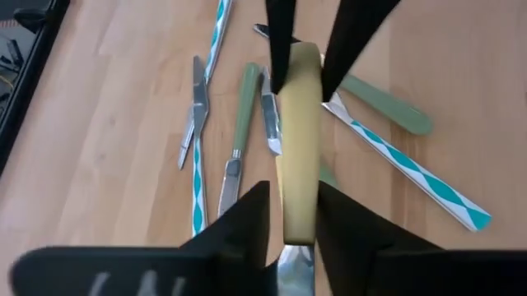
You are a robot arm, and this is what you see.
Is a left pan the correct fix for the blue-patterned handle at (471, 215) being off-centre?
No.
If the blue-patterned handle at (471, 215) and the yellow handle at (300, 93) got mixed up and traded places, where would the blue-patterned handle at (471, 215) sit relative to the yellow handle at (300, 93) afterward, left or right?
Left.
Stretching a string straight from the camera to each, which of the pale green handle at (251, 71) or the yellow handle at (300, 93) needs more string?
The pale green handle.
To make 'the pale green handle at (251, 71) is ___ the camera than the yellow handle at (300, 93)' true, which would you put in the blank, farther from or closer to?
Farther from.
